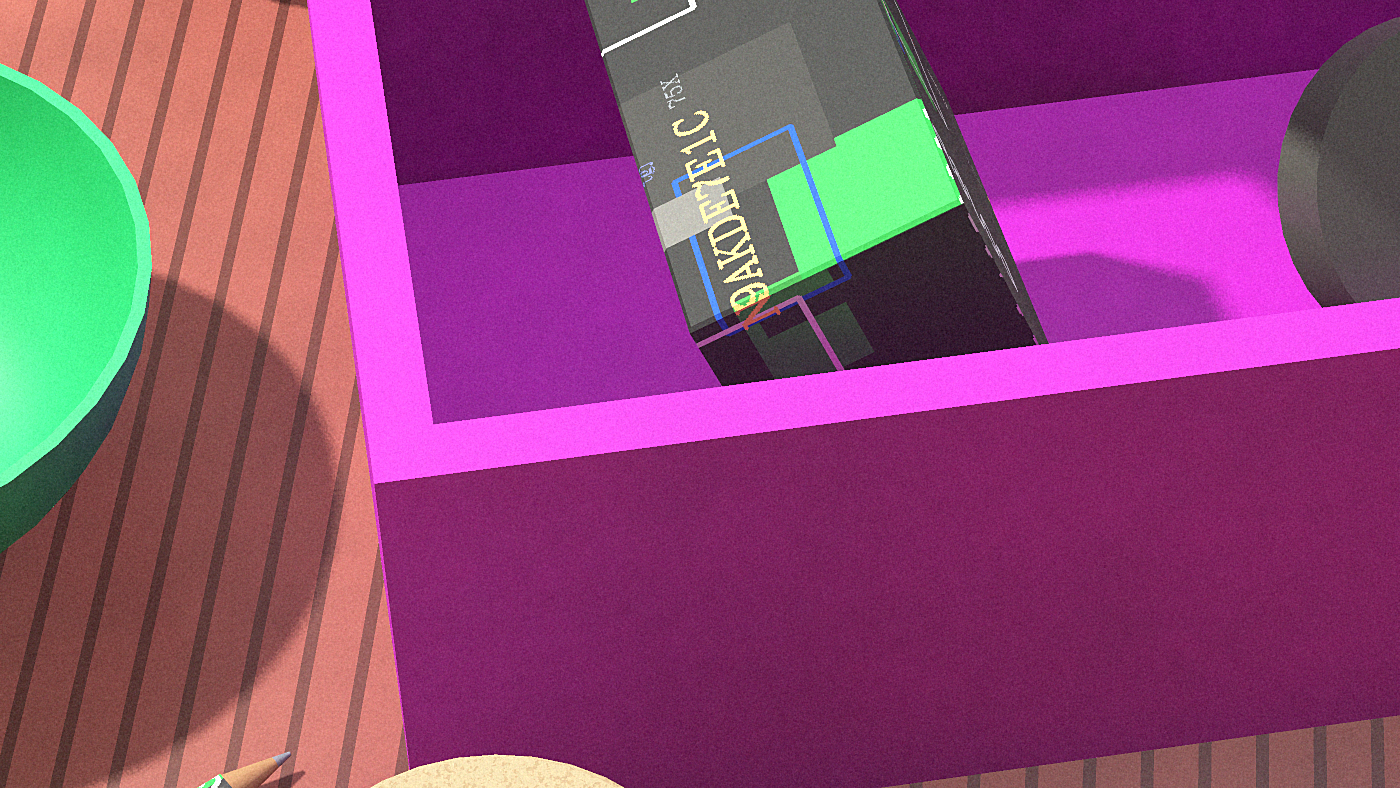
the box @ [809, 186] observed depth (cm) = 83.7
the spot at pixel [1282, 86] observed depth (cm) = 101.1
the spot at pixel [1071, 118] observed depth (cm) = 100.6
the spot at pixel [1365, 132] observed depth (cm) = 84.9
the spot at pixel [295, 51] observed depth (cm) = 103.0
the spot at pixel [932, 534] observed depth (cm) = 82.2
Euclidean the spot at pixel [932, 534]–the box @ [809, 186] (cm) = 7.4
